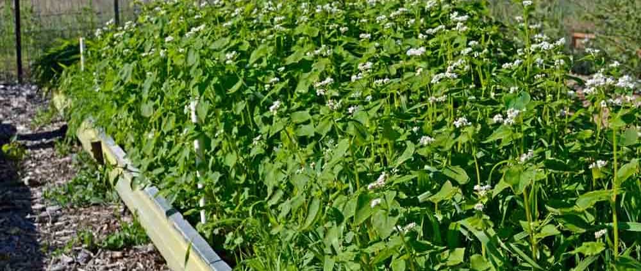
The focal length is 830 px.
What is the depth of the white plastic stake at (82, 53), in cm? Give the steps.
Edge pixels: (81, 36), (83, 70)
Actual span ≈ 24.4 cm
Apparent span = √((83 - 81)² + (70 - 36)²) = 34 px
Distance from the camera = focal length × actual span / apparent span = 830 × 24.4 / 34 = 595.6 cm
